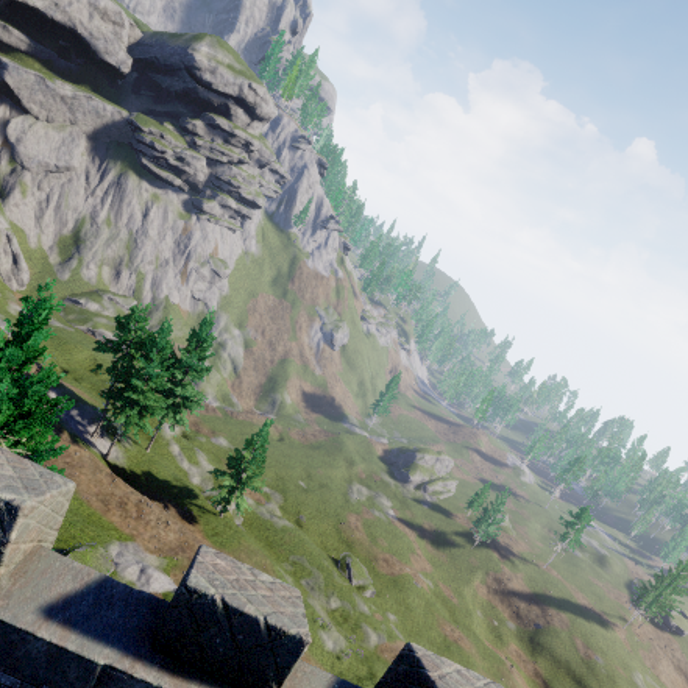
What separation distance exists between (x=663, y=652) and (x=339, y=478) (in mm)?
54280

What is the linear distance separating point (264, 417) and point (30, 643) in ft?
246

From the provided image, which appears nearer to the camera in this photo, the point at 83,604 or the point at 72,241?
the point at 83,604

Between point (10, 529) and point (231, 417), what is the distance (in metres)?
69.6

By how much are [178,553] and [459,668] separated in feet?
111

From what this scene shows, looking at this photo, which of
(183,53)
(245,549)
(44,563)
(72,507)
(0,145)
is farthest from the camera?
(183,53)

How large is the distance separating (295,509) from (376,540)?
11.5 m

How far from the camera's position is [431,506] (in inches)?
3106

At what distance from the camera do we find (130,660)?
14.9 feet

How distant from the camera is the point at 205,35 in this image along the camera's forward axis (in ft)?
254

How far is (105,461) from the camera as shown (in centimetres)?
4049

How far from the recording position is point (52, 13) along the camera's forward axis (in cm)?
6669

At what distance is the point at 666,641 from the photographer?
77.6 metres

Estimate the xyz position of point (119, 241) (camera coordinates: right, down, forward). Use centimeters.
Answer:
(-3502, -1574, 7604)

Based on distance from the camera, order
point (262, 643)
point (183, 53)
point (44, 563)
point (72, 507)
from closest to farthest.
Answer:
1. point (262, 643)
2. point (44, 563)
3. point (72, 507)
4. point (183, 53)

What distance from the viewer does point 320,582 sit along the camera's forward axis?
150 ft

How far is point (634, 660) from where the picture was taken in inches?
2713

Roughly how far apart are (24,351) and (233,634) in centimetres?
1068

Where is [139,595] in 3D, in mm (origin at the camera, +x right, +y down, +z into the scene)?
(-2257, 2771, 5244)

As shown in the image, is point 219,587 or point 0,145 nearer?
point 219,587

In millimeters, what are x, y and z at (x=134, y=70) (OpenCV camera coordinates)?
(-33249, -42832, 78731)

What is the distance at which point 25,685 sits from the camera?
448 centimetres

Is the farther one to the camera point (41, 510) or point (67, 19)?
point (67, 19)
